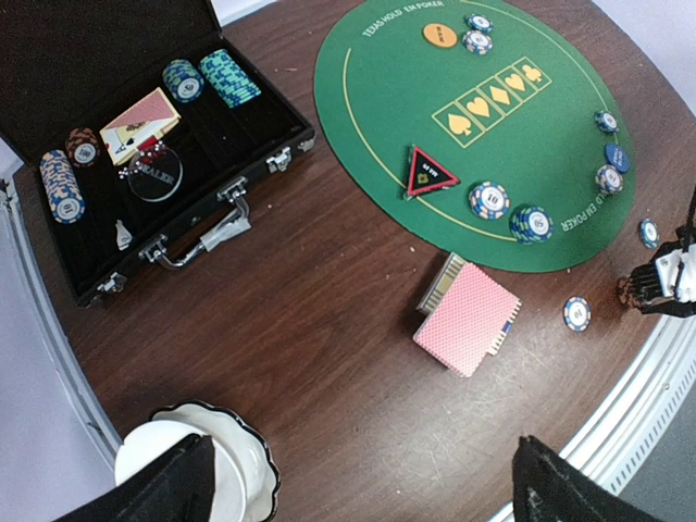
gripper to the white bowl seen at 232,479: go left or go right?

left

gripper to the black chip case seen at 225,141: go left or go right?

left

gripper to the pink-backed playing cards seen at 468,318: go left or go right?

right

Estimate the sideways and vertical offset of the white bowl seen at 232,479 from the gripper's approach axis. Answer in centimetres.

left 9.9 cm and down 15.8 cm

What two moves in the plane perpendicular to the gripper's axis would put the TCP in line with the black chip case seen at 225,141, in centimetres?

left 14.2 cm and up 6.7 cm

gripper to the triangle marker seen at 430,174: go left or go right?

right

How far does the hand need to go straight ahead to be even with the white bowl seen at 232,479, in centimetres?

9.0 cm

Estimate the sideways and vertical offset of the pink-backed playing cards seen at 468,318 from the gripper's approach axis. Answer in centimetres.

right 9.8 cm and down 8.5 cm

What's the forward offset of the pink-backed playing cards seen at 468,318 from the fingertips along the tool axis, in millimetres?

215 mm

